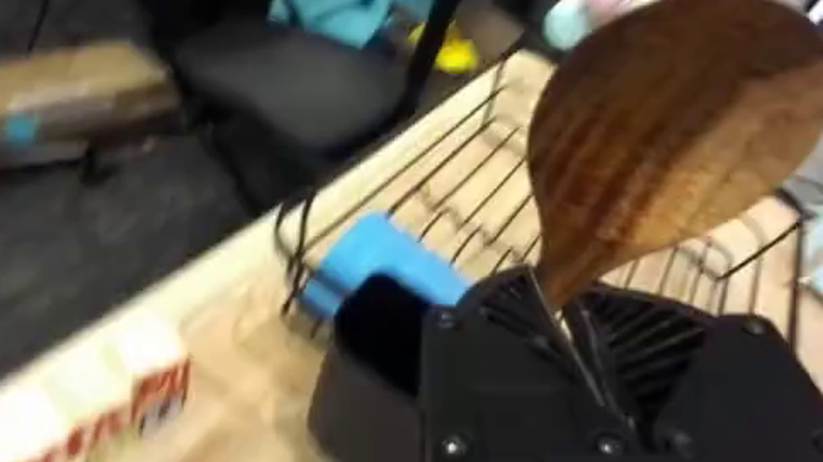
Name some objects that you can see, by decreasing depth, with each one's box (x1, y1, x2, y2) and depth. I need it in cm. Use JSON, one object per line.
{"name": "yellow object", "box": [408, 22, 478, 73], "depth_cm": 181.1}
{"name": "black wire dish rack", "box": [274, 53, 804, 348], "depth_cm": 56.3}

